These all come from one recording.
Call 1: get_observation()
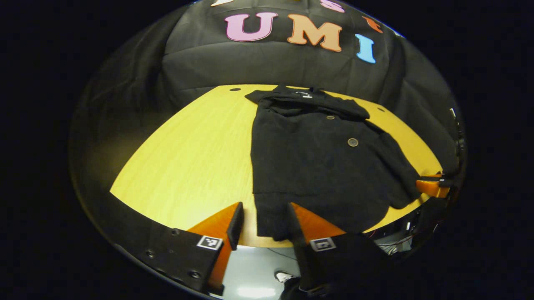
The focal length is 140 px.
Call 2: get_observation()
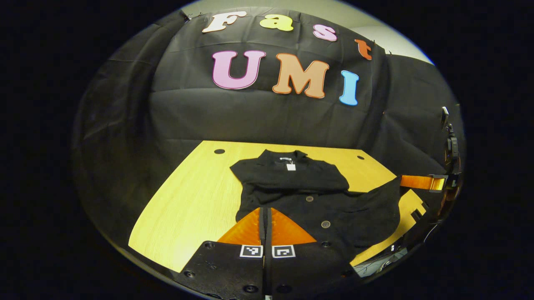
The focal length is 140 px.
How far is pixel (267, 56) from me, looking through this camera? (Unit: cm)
54.5

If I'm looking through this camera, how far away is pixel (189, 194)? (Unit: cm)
30.3

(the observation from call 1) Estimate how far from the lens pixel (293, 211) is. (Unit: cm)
11.5

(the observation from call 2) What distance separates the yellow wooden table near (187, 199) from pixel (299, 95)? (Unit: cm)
74.2

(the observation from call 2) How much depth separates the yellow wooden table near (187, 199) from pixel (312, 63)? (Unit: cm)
28.5

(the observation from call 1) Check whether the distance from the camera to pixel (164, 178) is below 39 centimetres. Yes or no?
yes

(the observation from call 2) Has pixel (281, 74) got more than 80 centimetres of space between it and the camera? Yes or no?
no

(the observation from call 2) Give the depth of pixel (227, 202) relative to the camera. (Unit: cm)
30.1

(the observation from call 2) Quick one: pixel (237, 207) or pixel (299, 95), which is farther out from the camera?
pixel (299, 95)

